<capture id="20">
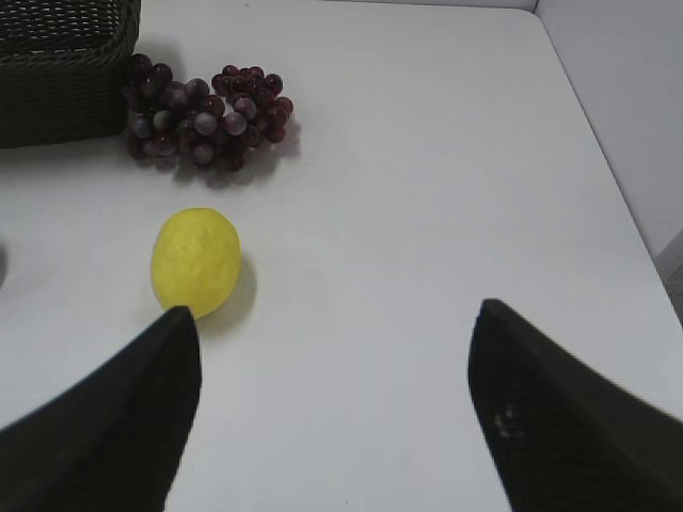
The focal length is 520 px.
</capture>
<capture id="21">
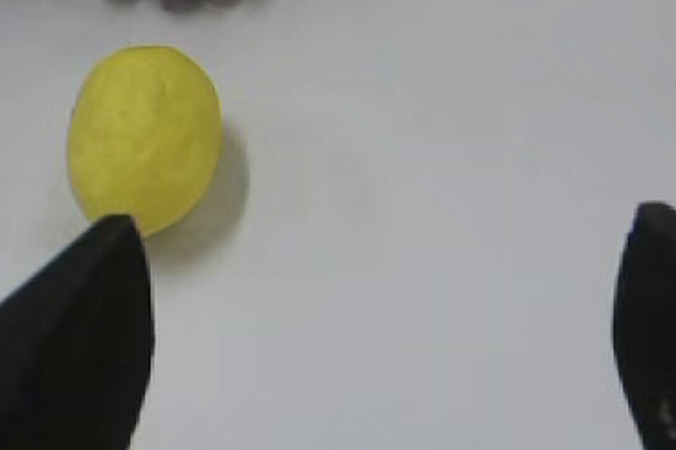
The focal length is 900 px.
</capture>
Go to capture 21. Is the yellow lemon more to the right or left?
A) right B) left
B
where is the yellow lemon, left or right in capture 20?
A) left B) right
A
